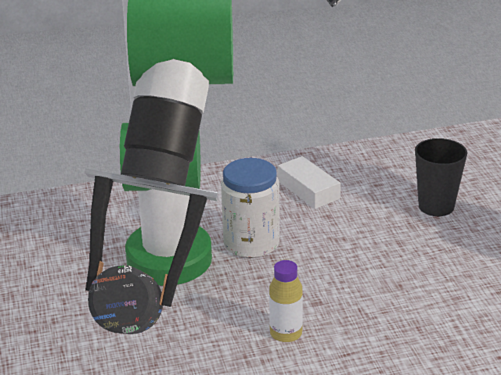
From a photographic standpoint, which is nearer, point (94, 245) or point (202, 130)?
point (94, 245)

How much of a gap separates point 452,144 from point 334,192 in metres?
0.195

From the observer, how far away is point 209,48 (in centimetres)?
106.7

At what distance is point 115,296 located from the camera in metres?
1.026

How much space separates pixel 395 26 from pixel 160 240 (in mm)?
2558

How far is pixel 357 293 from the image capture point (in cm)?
150.5

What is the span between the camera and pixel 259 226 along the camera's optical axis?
1545mm

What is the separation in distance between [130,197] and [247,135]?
1.568 m

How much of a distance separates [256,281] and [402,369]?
10.33 inches

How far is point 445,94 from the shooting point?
3464mm

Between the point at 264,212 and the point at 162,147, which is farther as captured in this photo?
the point at 264,212

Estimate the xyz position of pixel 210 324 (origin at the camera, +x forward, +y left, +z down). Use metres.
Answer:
(1.456, 0.053, 0.184)

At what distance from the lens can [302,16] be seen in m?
3.995

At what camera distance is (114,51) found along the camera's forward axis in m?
3.785

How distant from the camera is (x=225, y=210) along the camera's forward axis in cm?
155.1

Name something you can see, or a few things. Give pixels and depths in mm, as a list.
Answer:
- cup (439, 174): 1606 mm

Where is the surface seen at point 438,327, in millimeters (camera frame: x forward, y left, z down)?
(1440, -249, 186)

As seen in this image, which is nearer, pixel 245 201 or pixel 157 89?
pixel 157 89
